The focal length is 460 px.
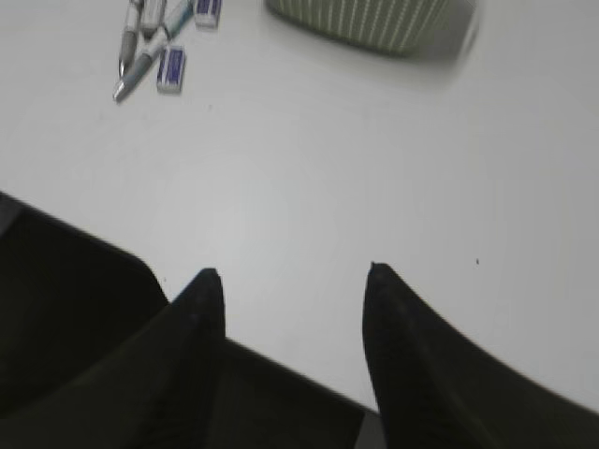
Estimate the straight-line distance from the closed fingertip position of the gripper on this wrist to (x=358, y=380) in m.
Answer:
0.224

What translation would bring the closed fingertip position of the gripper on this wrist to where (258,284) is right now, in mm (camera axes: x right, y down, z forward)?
(-31, 33, 226)

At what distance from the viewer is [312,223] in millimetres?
372

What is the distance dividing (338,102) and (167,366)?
380mm

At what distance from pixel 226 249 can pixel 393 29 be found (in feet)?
0.819

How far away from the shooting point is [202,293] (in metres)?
0.101

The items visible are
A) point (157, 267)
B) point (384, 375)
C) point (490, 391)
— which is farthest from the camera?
point (157, 267)

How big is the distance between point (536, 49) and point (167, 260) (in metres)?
0.417

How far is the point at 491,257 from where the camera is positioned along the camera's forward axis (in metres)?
0.368

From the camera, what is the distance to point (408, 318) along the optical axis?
0.091 meters

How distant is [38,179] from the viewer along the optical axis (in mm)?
377

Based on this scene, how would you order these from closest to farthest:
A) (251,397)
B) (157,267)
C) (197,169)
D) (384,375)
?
(384,375) → (251,397) → (157,267) → (197,169)

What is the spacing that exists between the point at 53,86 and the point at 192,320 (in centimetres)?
40.7

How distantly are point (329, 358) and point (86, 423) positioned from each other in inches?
11.08

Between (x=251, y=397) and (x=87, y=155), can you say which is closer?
(x=251, y=397)

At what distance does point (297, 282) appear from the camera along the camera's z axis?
0.349 metres

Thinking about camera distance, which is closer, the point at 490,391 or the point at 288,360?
the point at 490,391

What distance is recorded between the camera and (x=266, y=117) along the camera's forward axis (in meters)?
0.417

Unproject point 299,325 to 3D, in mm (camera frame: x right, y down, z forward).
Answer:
(-2, 85, 335)

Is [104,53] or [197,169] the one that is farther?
[104,53]

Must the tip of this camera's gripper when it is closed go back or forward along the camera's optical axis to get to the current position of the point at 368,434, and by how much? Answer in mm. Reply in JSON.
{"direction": "forward", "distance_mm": 189}

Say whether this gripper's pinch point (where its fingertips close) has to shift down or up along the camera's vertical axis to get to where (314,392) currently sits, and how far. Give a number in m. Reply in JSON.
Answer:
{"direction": "down", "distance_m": 0.102}

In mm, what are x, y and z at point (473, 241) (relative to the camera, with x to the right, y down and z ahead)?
(139, 28, 373)

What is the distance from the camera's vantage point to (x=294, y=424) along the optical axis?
1.020 feet

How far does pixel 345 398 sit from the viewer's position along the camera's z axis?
0.316 m

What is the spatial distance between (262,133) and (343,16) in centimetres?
13.4

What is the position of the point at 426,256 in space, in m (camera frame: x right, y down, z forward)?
(0.099, 0.039, 0.365)
